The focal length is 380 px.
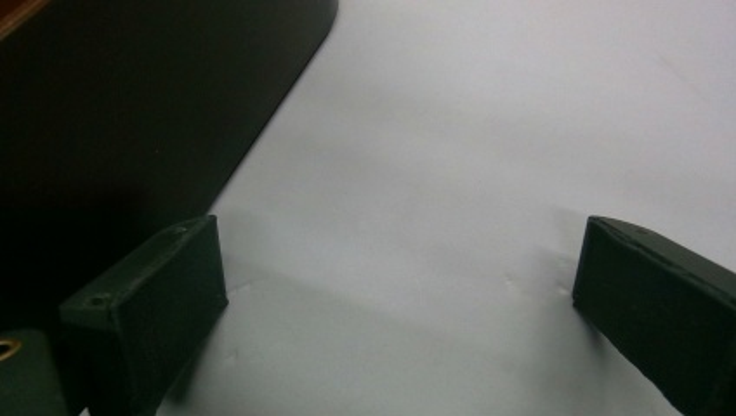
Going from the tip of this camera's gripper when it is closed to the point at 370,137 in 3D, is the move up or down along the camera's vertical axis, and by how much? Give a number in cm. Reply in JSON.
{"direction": "up", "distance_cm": 3.2}

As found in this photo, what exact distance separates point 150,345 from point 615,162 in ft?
0.484

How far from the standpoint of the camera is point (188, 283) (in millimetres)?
76

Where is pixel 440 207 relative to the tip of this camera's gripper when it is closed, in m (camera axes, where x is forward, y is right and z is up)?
(0.015, 0.016, 0.007)

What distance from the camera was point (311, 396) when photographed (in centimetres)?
10.5

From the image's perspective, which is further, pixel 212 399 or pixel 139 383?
pixel 212 399

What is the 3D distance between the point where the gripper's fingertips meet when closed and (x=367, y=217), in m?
0.017

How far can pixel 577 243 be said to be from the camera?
0.396 feet

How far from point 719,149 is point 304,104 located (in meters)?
0.151

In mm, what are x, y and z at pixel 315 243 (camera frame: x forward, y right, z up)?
(123, -17, -12)

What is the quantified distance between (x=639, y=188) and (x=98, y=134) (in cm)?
16.0

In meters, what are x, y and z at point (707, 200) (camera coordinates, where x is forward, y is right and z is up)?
(0.125, 0.113, 0.002)

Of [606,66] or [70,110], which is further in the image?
[606,66]

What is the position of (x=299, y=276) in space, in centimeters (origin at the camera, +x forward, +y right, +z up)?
(11.9, -2.1, -2.2)

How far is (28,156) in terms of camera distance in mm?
74

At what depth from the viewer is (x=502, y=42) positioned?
0.159 m

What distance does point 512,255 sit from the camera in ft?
0.392

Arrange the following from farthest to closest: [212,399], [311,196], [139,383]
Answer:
[311,196], [212,399], [139,383]

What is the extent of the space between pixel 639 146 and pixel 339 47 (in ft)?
0.401

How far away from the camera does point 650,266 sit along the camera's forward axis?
0.070m

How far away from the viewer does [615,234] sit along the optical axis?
0.257ft

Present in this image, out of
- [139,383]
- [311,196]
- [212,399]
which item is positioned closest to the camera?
[139,383]

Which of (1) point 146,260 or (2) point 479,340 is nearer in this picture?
(1) point 146,260

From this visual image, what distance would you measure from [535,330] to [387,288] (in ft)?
0.147

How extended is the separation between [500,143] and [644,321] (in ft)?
0.262

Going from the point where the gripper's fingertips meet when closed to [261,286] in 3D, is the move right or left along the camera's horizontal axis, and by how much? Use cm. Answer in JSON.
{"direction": "left", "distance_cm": 4.2}

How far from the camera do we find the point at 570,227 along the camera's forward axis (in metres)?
0.123
